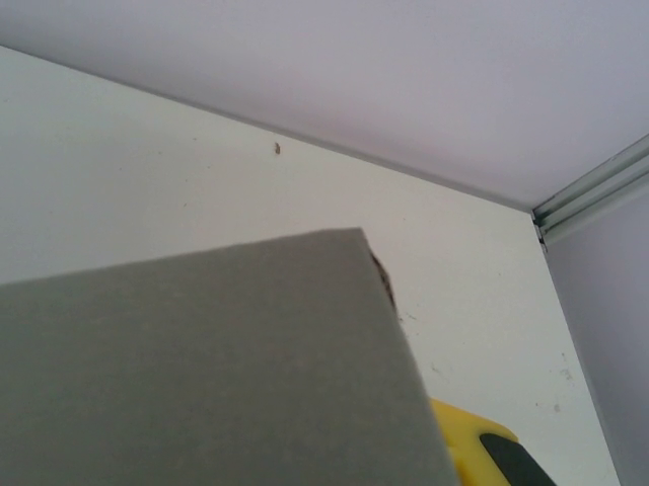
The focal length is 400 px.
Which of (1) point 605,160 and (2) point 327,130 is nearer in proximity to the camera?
(2) point 327,130

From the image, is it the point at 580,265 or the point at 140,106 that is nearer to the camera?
the point at 140,106

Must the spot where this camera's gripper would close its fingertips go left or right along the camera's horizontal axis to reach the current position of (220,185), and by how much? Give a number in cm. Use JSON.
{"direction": "left", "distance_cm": 8.7}

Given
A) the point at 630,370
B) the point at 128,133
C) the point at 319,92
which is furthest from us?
the point at 630,370

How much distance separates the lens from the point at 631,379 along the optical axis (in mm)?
437

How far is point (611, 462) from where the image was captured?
0.369 metres

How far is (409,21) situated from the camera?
1.002 ft

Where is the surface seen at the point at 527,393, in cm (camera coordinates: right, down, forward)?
(18.6, 14.0, 36.3)

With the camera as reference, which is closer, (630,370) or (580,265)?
(630,370)

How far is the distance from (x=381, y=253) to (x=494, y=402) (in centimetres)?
16.2

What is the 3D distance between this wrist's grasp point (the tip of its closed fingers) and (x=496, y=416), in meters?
0.303

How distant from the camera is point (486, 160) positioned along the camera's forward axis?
1.483 ft

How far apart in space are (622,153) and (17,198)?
22.79 inches

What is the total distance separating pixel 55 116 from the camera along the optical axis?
288mm

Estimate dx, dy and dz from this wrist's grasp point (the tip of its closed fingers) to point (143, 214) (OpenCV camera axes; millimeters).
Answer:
(-132, -56, 189)

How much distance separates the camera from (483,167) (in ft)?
1.520

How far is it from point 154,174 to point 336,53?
177 mm

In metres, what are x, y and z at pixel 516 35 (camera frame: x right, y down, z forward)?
(0.153, -0.167, 0.316)

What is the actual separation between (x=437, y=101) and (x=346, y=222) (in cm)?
14.5

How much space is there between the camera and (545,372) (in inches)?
15.24

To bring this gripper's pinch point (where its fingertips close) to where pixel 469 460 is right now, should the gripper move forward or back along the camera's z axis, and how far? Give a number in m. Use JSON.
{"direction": "back", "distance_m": 0.037}

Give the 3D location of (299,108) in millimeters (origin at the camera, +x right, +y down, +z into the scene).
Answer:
(-26, -128, 380)

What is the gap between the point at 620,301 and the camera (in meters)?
0.466

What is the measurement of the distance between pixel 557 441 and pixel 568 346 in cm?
11.0

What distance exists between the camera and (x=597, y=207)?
50.4cm

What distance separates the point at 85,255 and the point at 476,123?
36.4 cm

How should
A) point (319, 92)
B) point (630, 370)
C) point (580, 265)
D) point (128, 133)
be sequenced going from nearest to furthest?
point (128, 133)
point (319, 92)
point (630, 370)
point (580, 265)
